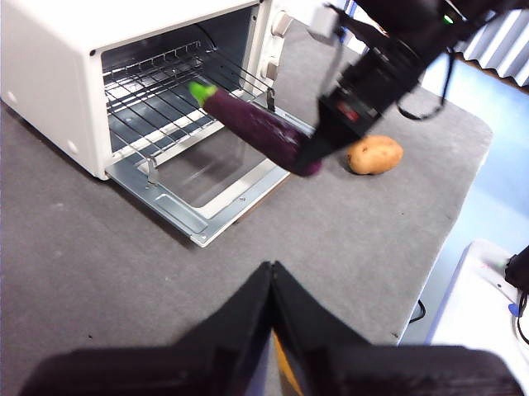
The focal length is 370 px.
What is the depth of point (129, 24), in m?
0.370
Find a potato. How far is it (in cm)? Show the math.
Pixel: (377, 153)
Edges: (347, 154), (402, 154)
Apparent size = 402 − 347 = 55 px
True size ≈ 8.9 cm
Distance = focal length × true size ÷ apparent size = 370 × 8.9 ÷ 55 = 59.9 cm
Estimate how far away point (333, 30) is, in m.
0.349
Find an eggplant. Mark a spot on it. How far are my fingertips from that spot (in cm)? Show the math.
Where the fingertips would meet: pixel (274, 288), depth ≈ 12.3 cm
Eggplant: pixel (267, 132), depth ≈ 38.2 cm
Forward = object depth − fingertip depth = 38.2 − 12.3 = 25.9 cm
Right of the fingertips ≈ -0.5 cm
Down from the fingertips ≈ -9.7 cm
Distance = √(forward² + right² + down²) = √(25.9² + (-0.5)² + (-9.7)²) = 27.7 cm
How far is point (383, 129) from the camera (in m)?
0.722
